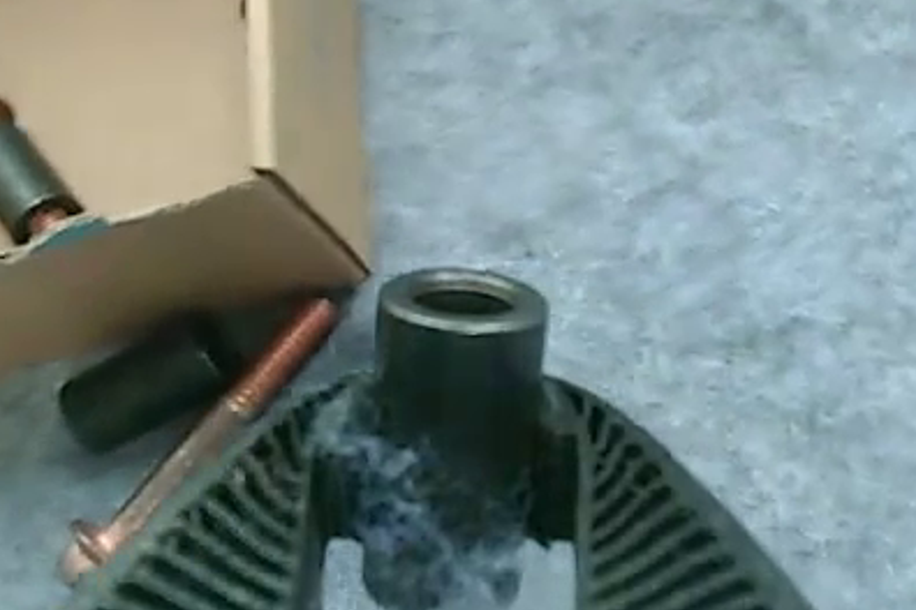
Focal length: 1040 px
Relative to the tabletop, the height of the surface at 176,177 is 0.0 in.
